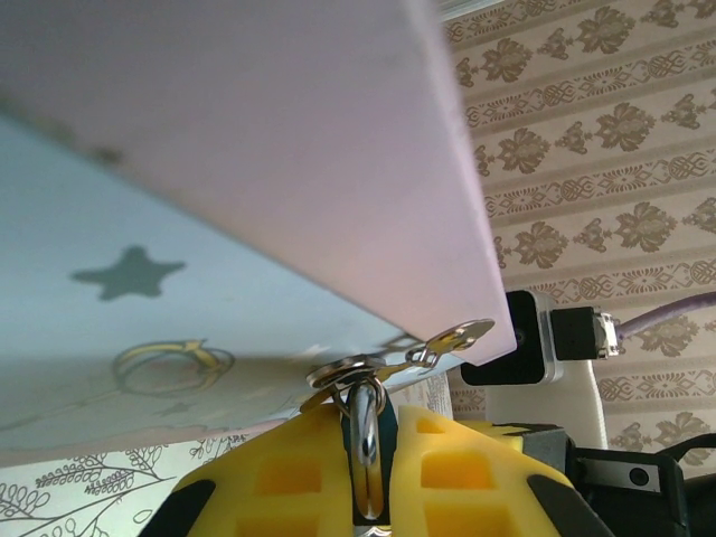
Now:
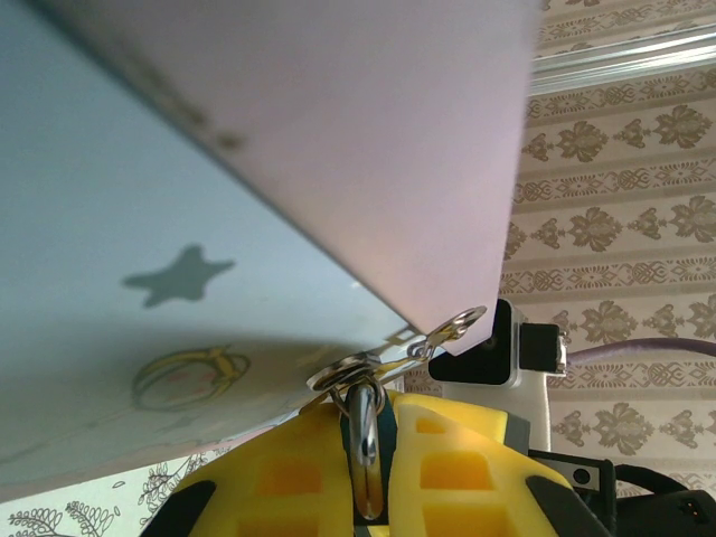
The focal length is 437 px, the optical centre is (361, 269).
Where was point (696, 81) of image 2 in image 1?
out of view
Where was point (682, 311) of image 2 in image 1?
out of view
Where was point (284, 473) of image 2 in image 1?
on the gripper
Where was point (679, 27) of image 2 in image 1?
out of view
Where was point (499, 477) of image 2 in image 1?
on the gripper
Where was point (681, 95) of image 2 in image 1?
out of view
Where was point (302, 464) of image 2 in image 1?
on the gripper
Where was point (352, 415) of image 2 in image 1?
on the gripper
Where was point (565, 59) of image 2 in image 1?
out of view
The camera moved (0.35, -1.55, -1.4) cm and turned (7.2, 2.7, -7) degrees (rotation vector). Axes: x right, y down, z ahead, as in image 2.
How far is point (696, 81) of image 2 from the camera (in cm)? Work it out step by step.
In image 1: out of view, so can't triangulate
Estimated depth: about 64.1 cm
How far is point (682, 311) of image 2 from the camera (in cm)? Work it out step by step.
In image 1: out of view, so can't triangulate
Estimated depth: about 59.4 cm
